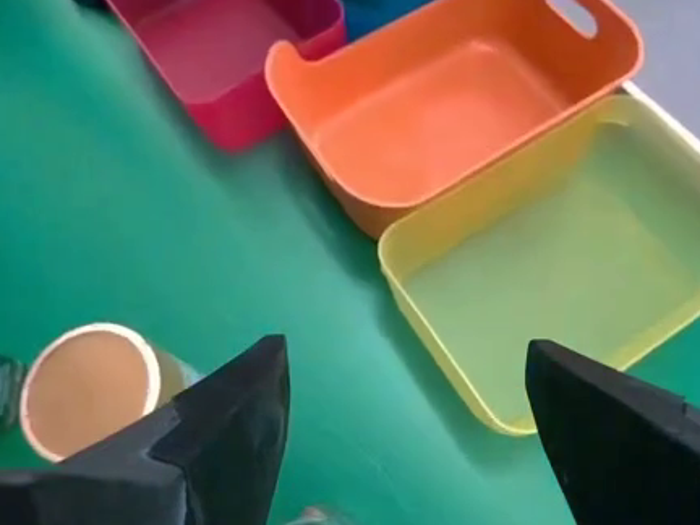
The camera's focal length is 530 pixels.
> Can you tell how far pixel (399, 60) is from the camera? Reply in plain English.
Maybe 38.8 cm.
> Distance of pixel (99, 240) from the lens? Reply in plain English.
The depth is 37.4 cm.
> Seen from the camera, which is farther off, pixel (657, 310) or pixel (73, 161)? Reply in plain English.
Looks like pixel (73, 161).
> Can you see whether pixel (673, 55) or pixel (546, 42) is farther from the camera? Reply in plain English.
My answer is pixel (673, 55).
